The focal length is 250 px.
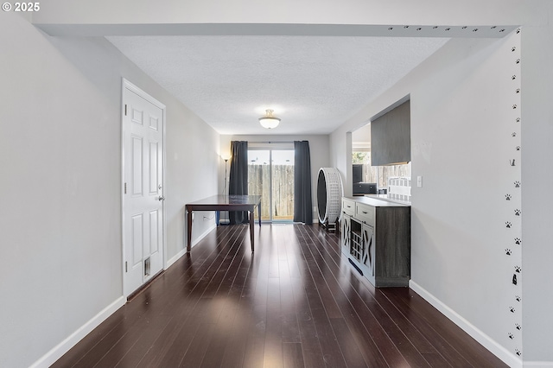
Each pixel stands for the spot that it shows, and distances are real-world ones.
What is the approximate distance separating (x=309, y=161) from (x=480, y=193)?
16.1 feet

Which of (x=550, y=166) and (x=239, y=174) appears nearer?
(x=550, y=166)

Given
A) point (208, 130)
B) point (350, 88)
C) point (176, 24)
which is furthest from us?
point (208, 130)

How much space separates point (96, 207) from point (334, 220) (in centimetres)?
453

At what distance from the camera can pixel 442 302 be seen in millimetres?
2223

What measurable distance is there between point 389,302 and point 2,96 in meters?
3.17

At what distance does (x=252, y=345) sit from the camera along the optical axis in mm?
1777

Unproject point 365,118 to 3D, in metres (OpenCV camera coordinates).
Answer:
(1.44, -1.05, 4.08)

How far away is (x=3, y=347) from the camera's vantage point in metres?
1.34

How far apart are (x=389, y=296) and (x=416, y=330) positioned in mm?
584

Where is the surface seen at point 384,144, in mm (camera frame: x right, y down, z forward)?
(1555, -564, 3641)

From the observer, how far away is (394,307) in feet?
7.64

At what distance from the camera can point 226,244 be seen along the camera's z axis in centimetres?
456

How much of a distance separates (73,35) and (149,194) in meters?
1.68

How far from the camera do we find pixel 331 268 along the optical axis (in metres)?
3.33

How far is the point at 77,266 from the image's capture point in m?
1.84

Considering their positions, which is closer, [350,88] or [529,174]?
[529,174]

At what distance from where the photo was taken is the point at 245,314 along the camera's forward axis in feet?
7.14

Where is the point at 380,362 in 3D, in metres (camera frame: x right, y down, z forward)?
(0.66, 1.13, 1.61)

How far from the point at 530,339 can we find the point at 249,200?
3705 millimetres

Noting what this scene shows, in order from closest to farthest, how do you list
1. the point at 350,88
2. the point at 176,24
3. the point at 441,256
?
1. the point at 176,24
2. the point at 441,256
3. the point at 350,88

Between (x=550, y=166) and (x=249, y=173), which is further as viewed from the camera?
(x=249, y=173)

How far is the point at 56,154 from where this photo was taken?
5.49 ft
